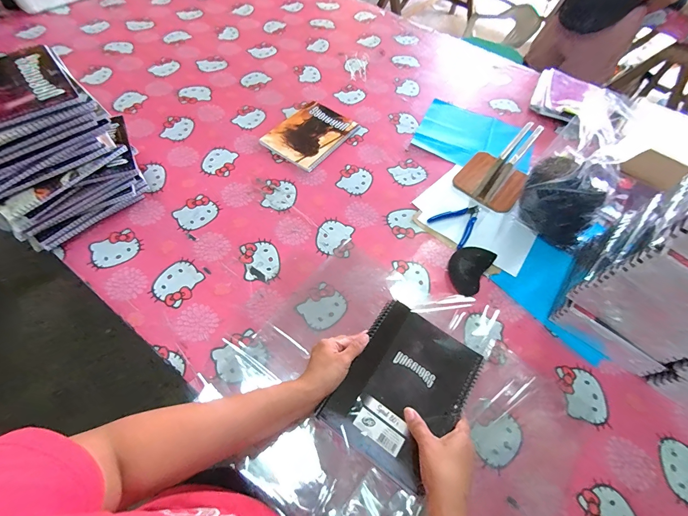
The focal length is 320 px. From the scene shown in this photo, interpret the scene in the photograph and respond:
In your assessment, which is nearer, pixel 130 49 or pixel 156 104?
pixel 156 104

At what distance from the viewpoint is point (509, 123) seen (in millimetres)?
836

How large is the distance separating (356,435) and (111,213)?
592mm

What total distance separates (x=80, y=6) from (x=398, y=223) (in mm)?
1221

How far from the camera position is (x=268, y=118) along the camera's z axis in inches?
30.59

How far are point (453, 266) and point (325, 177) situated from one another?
1.081 feet

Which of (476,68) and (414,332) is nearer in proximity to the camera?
(414,332)

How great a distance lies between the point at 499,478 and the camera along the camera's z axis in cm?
43.4

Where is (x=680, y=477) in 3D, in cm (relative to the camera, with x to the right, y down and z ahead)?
(47.8, 31.2, 44.9)

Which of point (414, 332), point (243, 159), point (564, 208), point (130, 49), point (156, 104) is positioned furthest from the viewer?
point (130, 49)

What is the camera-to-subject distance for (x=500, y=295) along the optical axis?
22.82 inches

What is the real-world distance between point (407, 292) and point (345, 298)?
11.0 centimetres

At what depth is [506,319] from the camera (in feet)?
1.829

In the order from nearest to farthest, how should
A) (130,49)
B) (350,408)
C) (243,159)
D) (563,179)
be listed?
(350,408) → (563,179) → (243,159) → (130,49)

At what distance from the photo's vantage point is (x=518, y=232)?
0.649m

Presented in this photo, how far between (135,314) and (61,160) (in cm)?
26.8

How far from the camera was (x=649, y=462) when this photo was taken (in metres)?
0.455

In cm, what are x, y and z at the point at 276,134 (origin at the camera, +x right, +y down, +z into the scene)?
(-15.9, -29.0, 74.4)

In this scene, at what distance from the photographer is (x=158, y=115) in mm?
766

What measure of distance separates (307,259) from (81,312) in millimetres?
1288

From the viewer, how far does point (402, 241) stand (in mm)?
626

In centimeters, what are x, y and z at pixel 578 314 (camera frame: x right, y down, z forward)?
(38.3, 9.3, 51.6)

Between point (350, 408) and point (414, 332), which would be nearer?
point (350, 408)
